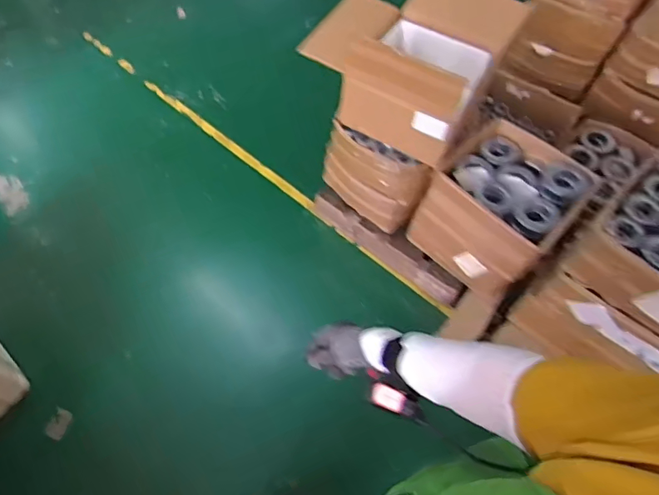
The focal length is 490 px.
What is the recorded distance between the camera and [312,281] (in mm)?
2032

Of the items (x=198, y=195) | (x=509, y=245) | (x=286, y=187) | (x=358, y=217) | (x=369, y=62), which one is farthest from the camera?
(x=198, y=195)

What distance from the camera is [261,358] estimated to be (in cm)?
235.2

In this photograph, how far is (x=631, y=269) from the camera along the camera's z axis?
1155mm

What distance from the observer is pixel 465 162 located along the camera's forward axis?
59.06 inches

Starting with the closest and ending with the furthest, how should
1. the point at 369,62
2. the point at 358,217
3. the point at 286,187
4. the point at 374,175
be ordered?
the point at 369,62
the point at 374,175
the point at 358,217
the point at 286,187

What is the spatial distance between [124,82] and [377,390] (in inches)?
76.29

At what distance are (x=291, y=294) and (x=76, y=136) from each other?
1243 mm

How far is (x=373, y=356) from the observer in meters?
0.654

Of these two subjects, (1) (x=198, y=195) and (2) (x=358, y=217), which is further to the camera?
(1) (x=198, y=195)

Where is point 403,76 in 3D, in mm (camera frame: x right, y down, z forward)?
(169, -399, 1156)

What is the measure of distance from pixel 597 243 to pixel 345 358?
740 mm

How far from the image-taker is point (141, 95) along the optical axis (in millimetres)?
2062

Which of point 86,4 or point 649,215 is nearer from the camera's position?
point 649,215

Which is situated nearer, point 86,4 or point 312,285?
point 312,285

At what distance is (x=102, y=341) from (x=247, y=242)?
29.04 inches

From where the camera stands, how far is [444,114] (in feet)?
3.920

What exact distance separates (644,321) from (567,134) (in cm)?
87.6

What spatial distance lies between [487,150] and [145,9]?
1.760 metres

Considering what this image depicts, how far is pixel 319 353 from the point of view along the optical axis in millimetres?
726

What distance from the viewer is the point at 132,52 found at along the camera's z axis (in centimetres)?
212.8

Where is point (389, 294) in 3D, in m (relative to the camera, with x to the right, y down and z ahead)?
(0.191, 0.151, 1.692)

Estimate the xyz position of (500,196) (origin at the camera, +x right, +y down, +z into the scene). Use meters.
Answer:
(0.464, -0.146, 1.439)
